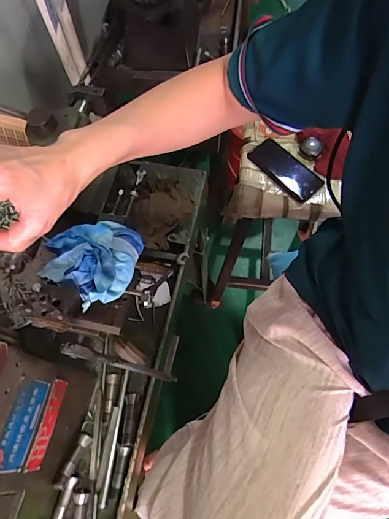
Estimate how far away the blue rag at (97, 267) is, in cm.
44.1
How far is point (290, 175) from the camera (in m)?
0.74
